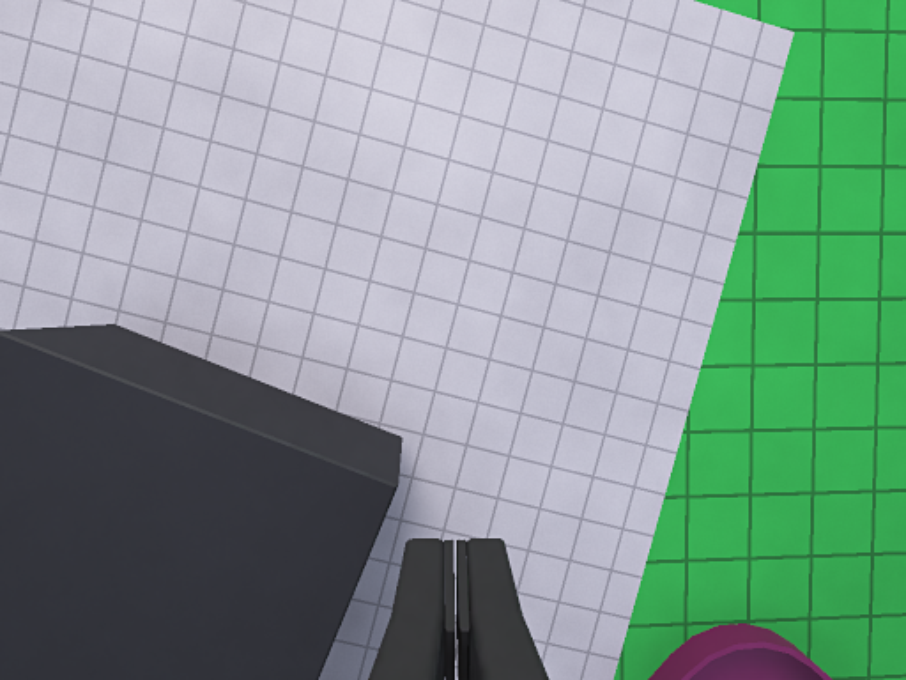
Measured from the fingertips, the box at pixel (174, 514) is 8.1 cm away.
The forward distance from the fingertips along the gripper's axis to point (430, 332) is 10.2 cm.
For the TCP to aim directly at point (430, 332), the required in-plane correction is 0.8 cm to the left and 2.5 cm up.
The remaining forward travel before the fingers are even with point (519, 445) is 8.8 cm.
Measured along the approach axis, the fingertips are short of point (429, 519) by 7.7 cm.
